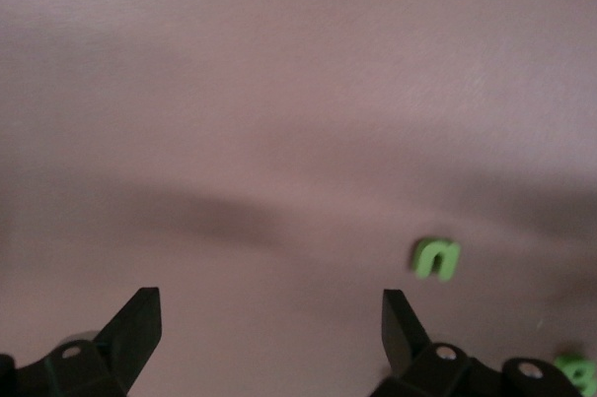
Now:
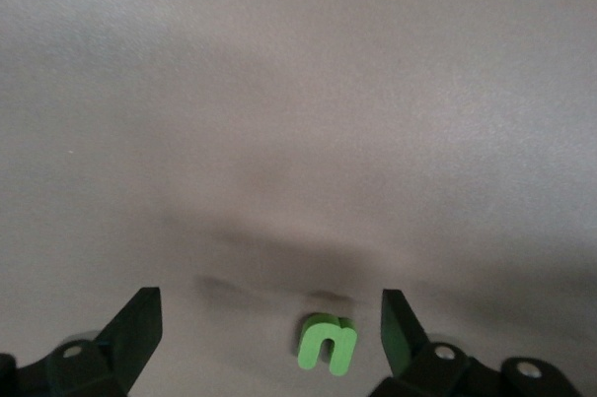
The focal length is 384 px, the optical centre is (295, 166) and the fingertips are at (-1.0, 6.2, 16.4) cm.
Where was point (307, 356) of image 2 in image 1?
[423, 269]
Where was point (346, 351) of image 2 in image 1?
[452, 261]
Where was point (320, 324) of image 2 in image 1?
[432, 244]
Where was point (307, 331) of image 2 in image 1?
[423, 250]
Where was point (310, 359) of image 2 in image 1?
[424, 271]
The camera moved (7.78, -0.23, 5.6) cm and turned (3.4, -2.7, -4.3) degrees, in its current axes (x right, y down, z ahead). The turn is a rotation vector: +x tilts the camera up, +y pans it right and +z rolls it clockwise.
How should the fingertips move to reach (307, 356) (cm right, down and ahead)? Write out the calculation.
In image 1: (423, 269)
Lens distortion: small
Corrected for the turn = (423, 269) rotated by (-3.4, 2.7, 4.3) degrees = (437, 306)
Shift in x = 437 − 307 = 130 px
Pixels from centre = 437 − 295 = 142 px
Depth = (focal length × move right − pixels from centre × move ahead) ÷ shift = (384 × 7.78 − 142 × 5.6) ÷ 130 = (2987.52 − 795.2) ÷ 130 = 2192.32 ÷ 130 = 16.9 cm
Right of the camera = (x − centre x) × depth ÷ focal length = (307 − 295) × 16.9 ÷ 384 = 0.5 cm
Down from the camera = (y − centre y) × depth ÷ focal length = (356 − 166) × 16.9 ÷ 384 = 8.4 cm
Offset = (right, down, depth) − fingertips = (0.5, 8.4, 16.9) − (-1.0, 6.2, 16.4) = (1.5, 2.2, 0.5) cm
If I closed now, would that point be between the fingertips? no
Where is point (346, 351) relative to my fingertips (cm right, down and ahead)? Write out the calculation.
In image 1: (452, 261)
Lens distortion: small
Corrected for the turn = (452, 261) rotated by (-3.4, 2.7, 4.3) degrees = (468, 301)
Shift in x = 468 − 346 = 122 px
Pixels from centre = 468 − 295 = 173 px
Depth = (focal length × move right − pixels from centre × move ahead) ÷ shift = (384 × 7.78 − 173 × 5.6) ÷ 122 = (2987.52 − 968.8) ÷ 122 = 2018.72 ÷ 122 = 16.5 cm
Right of the camera = (x − centre x) × depth ÷ focal length = (346 − 295) × 16.5 ÷ 384 = 2.2 cm
Down from the camera = (y − centre y) × depth ÷ focal length = (351 − 166) × 16.5 ÷ 384 = 7.9 cm
Offset = (right, down, depth) − fingertips = (2.2, 7.9, 16.5) − (-1.0, 6.2, 16.4) = (3.2, 1.7, 0.1) cm
If I closed now, would that point be between the fingertips? no
